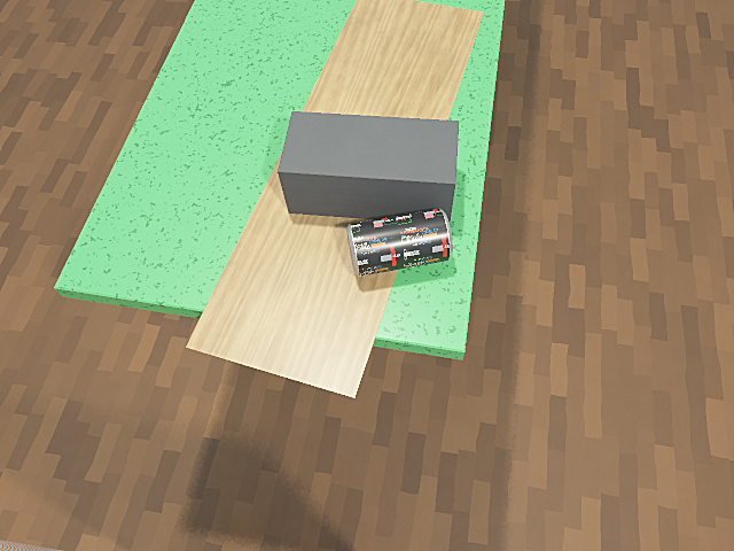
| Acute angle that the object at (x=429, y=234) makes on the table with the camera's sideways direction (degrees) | 11 |
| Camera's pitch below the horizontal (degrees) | 61 |
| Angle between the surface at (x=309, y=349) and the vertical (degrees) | 90 |
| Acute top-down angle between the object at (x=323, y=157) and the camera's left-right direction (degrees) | 7 |
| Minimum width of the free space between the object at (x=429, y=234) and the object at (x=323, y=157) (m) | 0.005 |
